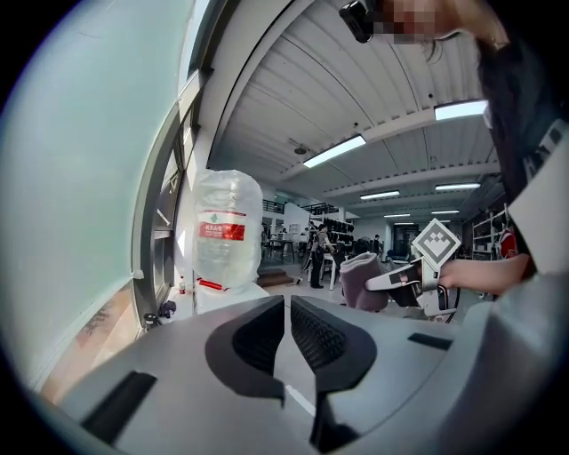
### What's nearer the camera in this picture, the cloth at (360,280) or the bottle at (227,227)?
The cloth.

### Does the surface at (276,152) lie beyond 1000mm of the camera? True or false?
True.

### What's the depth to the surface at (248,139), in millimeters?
2175mm.

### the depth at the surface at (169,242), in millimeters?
1283mm.

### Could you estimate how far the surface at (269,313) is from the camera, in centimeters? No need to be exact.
8cm.

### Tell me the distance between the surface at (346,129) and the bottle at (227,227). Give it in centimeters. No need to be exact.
234cm.

